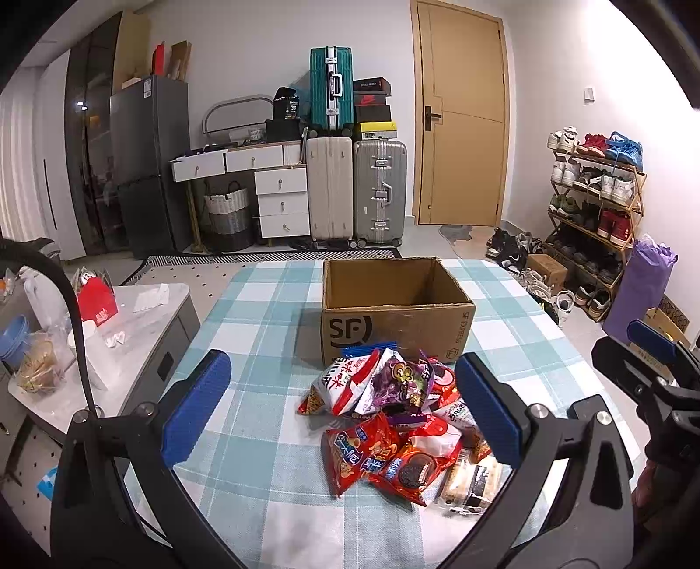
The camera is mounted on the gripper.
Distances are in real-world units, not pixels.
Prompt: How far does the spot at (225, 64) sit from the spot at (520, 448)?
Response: approximately 3.02 meters

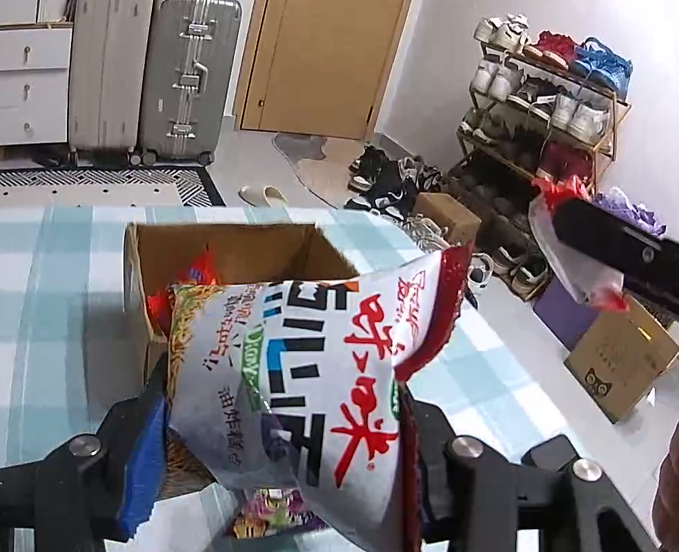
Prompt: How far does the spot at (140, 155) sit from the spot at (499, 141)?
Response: approximately 1.93 meters

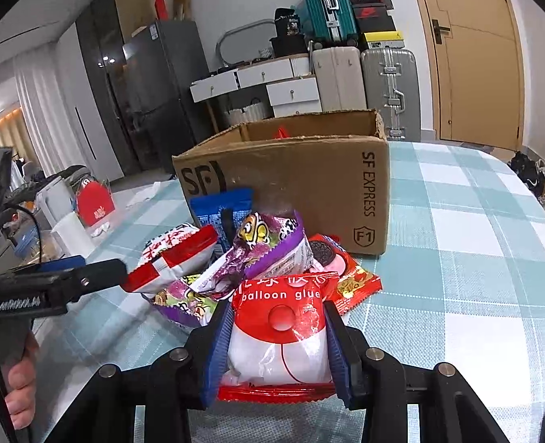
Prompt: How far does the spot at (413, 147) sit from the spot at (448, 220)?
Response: approximately 0.27 meters

